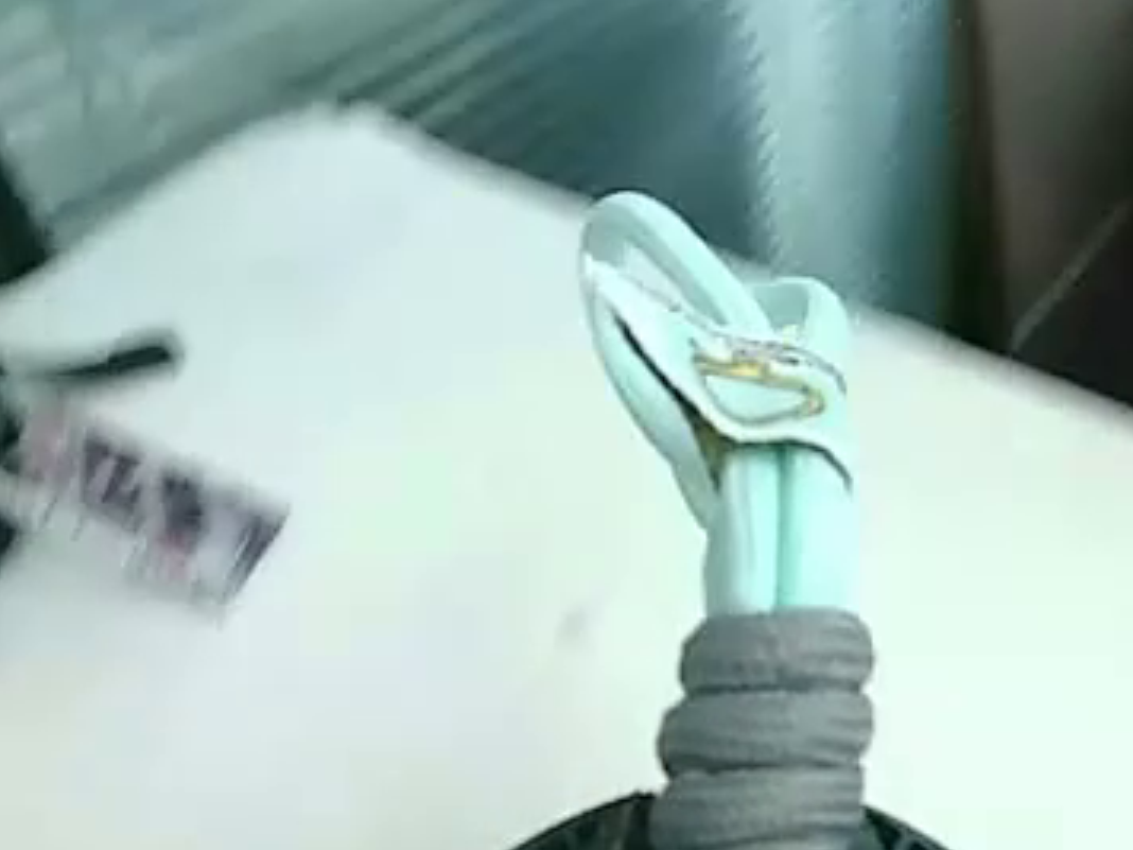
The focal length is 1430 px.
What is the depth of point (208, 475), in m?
0.56
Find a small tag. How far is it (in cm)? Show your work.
Location: (189, 533)
Edges: (7, 449), (255, 566)
Apparent size = sqrt((255 - 7)^2 + (566 - 449)^2) = 274 px
Physical size: about 10.2 cm
Depth = focal length * physical size / apparent size = 1430 * 10.2 / 274 = 53.2 cm
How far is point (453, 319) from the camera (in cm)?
62.3
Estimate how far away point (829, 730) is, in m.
0.13
